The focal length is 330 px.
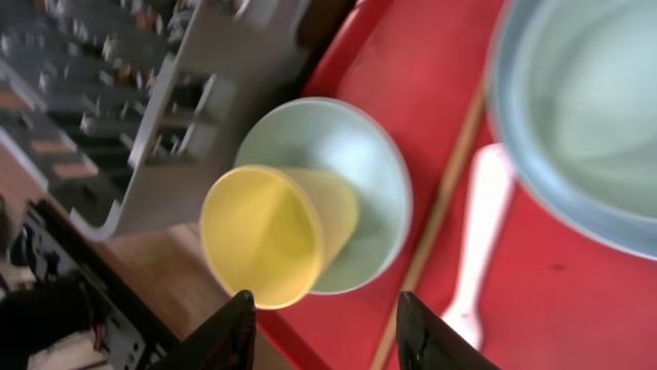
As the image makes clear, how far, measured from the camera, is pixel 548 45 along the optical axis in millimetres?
178

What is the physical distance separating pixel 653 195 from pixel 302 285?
185 millimetres

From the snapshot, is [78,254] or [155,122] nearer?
[155,122]

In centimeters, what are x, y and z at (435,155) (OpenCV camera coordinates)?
(7.1, -1.8, 21.3)

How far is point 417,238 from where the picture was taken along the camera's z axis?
0.734ft

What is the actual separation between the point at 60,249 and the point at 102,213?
8.33 inches

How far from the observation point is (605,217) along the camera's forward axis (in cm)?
17.3

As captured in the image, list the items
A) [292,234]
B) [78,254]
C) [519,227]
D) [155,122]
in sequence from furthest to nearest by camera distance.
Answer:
[78,254] > [292,234] > [519,227] > [155,122]

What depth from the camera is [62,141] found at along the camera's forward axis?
0.27m

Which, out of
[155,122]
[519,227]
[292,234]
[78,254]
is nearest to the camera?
[155,122]

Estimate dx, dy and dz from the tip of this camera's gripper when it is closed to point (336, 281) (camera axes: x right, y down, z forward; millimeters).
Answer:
(7, 25, 111)

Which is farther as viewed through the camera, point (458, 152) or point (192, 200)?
point (192, 200)

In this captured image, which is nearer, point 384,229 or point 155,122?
point 155,122

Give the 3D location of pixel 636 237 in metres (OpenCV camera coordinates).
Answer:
(0.156, 0.027, 0.166)

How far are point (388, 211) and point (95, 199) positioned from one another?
0.678 ft

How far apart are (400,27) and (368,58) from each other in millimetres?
27

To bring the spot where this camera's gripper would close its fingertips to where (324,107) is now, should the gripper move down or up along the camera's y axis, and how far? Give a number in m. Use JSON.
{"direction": "up", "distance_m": 0.080}

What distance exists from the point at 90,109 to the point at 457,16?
0.33 m

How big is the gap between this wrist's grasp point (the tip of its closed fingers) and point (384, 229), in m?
0.13

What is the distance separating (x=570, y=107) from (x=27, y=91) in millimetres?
420

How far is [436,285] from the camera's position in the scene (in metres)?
0.22

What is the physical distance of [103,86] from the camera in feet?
0.87

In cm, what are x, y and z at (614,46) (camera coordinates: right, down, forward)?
(14.7, -7.0, 16.8)

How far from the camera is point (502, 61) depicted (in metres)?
0.18

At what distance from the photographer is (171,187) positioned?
22.0 cm

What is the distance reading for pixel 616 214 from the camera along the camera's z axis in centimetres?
17.1

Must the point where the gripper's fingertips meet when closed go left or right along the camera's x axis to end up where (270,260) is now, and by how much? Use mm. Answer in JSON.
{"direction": "left", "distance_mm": 35}
